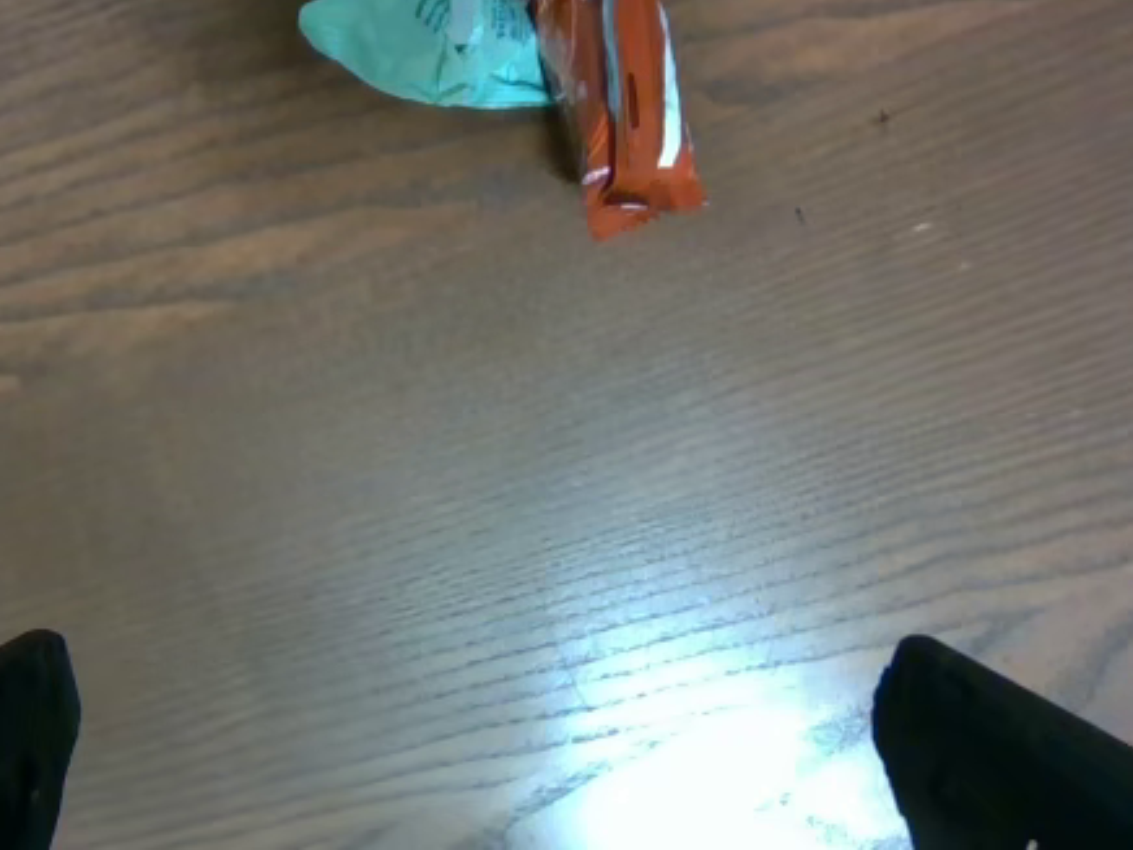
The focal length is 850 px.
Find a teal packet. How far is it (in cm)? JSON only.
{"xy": [419, 22], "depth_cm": 22.4}
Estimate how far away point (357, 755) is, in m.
0.280
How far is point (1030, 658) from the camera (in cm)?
26.7
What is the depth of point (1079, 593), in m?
0.265
